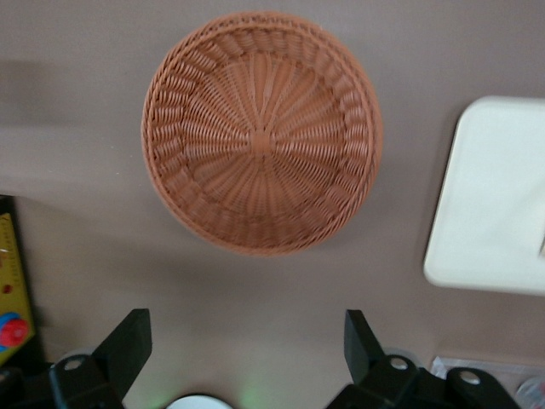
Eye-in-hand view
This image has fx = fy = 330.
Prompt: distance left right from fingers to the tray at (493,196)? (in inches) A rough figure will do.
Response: 12 inches right

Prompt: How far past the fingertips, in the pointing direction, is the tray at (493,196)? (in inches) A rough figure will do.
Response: about 12 inches

